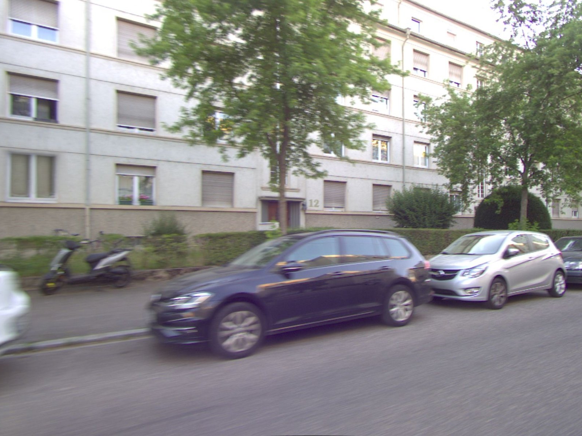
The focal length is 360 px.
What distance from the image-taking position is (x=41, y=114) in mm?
15034

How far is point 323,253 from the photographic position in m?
5.47

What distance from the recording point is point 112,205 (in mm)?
15553

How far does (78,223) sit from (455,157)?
16342 millimetres

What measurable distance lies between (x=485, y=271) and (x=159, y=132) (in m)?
14.5

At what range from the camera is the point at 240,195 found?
18.1 meters

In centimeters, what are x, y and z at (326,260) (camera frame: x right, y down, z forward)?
(53, 61, 537)

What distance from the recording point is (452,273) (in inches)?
266

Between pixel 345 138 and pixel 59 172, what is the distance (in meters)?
11.5

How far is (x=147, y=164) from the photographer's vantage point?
1634cm

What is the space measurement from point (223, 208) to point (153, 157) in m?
3.74

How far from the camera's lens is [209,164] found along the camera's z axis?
17426 mm

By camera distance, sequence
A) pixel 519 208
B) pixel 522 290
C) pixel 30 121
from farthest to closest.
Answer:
1. pixel 519 208
2. pixel 30 121
3. pixel 522 290

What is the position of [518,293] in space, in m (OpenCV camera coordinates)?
(5.20, 1.65, 7.83)

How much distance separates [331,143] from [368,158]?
37.0 ft

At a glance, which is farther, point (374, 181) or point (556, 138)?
point (374, 181)

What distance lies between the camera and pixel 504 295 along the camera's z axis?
745 centimetres

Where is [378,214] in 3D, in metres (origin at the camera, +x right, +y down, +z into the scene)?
(5.47, -0.22, 22.10)

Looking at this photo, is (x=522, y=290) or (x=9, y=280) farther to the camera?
(x=522, y=290)

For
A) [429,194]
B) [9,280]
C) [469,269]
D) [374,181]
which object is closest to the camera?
[9,280]

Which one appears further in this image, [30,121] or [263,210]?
[263,210]

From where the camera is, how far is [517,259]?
22.7 feet

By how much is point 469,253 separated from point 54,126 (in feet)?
51.0
